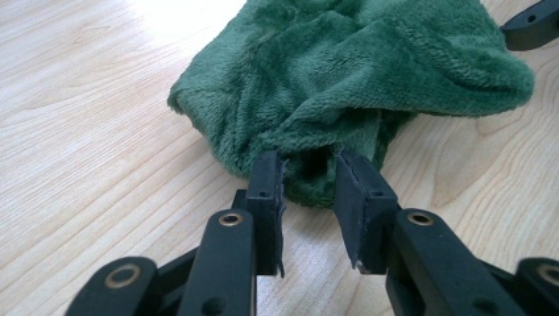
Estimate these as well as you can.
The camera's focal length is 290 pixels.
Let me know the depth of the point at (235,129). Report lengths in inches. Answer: 4.5
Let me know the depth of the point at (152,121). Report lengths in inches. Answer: 7.1
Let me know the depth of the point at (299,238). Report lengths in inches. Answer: 5.3
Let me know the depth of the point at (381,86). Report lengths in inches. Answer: 4.0
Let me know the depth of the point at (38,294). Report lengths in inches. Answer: 5.0
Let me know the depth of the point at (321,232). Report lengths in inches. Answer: 5.3
